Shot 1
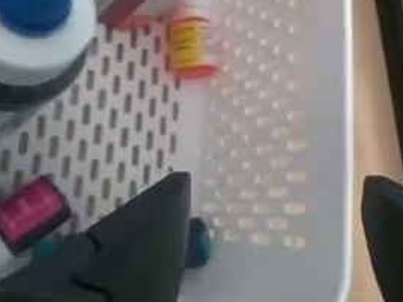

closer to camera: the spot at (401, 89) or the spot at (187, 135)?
spot at (187, 135)
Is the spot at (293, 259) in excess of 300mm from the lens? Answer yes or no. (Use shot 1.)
no
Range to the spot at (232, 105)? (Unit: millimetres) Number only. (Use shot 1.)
206
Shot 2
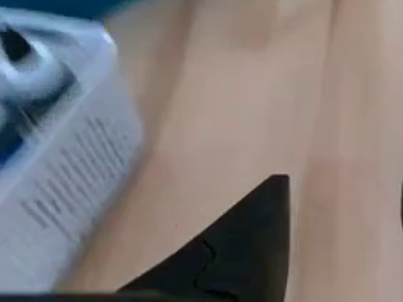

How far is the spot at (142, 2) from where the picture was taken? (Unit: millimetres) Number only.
470
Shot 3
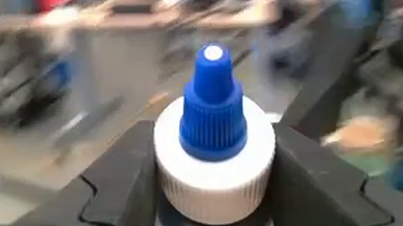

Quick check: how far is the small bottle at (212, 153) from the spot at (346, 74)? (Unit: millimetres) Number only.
125
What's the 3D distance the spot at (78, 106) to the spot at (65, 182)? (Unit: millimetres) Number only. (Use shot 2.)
41
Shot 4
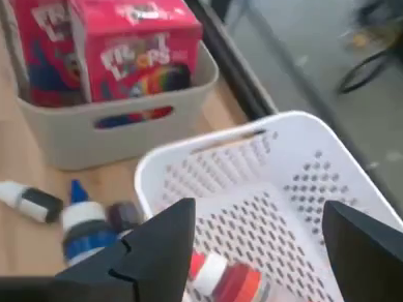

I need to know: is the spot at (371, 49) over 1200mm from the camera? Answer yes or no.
yes
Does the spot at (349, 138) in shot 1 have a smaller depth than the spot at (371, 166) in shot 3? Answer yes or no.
yes
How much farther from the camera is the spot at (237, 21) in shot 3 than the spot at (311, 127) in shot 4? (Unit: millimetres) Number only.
1651
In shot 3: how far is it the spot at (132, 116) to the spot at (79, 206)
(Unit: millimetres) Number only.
2925
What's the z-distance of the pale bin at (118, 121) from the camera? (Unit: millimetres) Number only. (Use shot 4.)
240
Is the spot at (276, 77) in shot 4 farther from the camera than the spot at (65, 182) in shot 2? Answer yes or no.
yes
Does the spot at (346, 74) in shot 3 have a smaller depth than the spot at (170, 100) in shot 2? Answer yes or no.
yes
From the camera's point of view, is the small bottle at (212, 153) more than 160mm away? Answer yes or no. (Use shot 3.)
no
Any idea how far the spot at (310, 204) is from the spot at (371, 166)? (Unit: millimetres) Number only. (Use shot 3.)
364
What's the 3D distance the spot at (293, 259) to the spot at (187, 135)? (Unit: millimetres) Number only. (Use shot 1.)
77
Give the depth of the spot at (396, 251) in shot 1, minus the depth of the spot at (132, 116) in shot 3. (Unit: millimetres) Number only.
-2868
